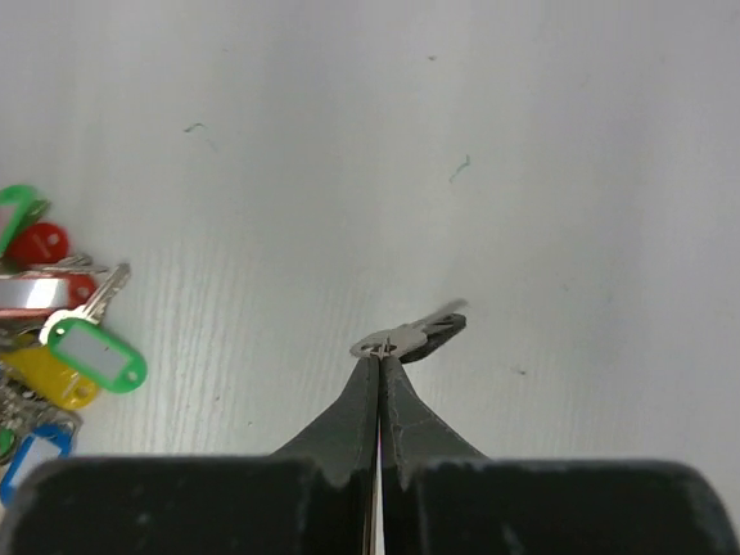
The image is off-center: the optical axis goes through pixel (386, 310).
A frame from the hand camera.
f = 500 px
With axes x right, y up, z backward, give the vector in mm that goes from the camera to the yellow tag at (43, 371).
(-167, -30, -242)

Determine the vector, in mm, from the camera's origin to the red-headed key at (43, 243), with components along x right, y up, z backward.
(-168, 33, -243)

